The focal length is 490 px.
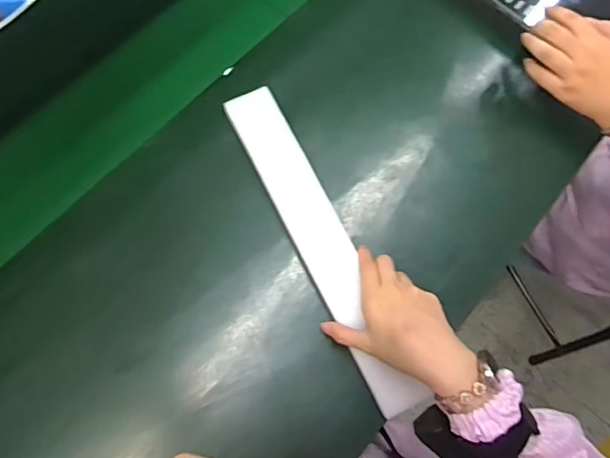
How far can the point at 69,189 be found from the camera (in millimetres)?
501

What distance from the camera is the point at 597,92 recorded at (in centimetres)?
53.2

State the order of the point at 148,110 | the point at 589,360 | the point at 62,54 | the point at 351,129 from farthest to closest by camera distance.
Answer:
the point at 589,360 > the point at 62,54 > the point at 351,129 > the point at 148,110

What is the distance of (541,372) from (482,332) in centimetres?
15.0

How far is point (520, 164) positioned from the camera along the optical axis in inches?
22.02

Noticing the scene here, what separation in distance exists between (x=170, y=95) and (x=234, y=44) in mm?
103

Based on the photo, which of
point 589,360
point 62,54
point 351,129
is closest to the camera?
point 351,129

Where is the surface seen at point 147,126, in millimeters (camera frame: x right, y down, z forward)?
(-173, -112, 535)

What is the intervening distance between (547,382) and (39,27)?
119.8cm

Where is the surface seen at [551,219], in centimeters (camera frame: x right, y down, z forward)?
(38.4, -1.5, 76.9)

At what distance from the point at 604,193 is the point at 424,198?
1.022 ft

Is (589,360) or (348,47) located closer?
(348,47)

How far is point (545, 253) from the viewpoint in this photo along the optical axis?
2.604ft

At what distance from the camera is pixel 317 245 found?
1.655 feet

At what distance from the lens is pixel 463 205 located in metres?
0.540

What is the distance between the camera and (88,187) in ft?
1.650

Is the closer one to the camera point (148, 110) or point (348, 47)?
point (148, 110)

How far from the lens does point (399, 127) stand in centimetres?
61.1

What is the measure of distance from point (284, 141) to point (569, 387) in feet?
3.087

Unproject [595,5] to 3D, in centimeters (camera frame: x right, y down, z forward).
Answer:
(38.7, -29.7, 65.7)

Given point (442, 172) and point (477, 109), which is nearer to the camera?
point (442, 172)

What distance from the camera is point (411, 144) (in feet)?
1.926

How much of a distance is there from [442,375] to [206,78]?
15.94 inches
